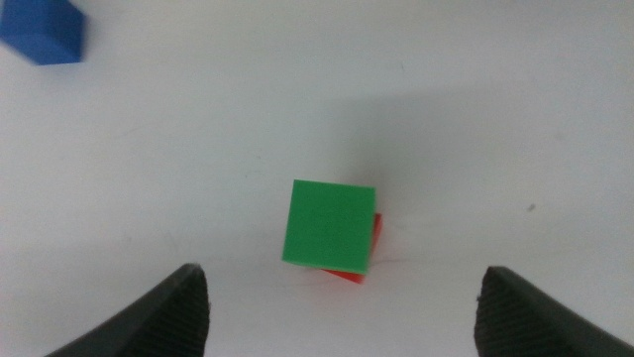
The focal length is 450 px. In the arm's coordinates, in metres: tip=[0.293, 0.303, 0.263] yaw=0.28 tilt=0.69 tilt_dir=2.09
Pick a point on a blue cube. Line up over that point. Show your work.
Blue cube: at (43, 23)
Where the gripper would land: (385, 315)
Error right in the image ≈ -0.277 m
Error up in the image ≈ 0.234 m
Image right, in the arm's axes = (cos(yaw), sin(yaw)) = (cos(0.28), sin(0.28)) = (0.961, 0.276)
Image up, in the arm's axes = (-sin(yaw), cos(yaw)) = (-0.276, 0.961)
Move = error right × image right + error up × image up = -0.277 × (0.961, 0.276) + 0.234 × (-0.276, 0.961) = (-0.331, 0.148) m
Goal = tip + move = (0.293, 0.303) + (-0.331, 0.148) = (-0.038, 0.451) m
Distance to move = √((-0.331)² + 0.148²) = 0.363 m
Lined up before moving (within 0.02 m)? 0.363 ≥ 0.02, so no
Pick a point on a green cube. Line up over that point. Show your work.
Green cube: at (331, 214)
Where the gripper would land: (385, 315)
Error right in the image ≈ -0.025 m
Error up in the image ≈ 0.054 m
Image right, in the arm's axes = (cos(yaw), sin(yaw)) = (cos(0.28), sin(0.28)) = (0.961, 0.276)
Image up, in the arm's axes = (-sin(yaw), cos(yaw)) = (-0.276, 0.961)
Move = error right × image right + error up × image up = -0.025 × (0.961, 0.276) + 0.054 × (-0.276, 0.961) = (-0.039, 0.045) m
Goal = tip + move = (0.293, 0.303) + (-0.039, 0.045) = (0.254, 0.348) m
Distance to move = √((-0.039)² + 0.045²) = 0.060 m
Lined up before moving (within 0.02 m)? 0.060 ≥ 0.02, so no
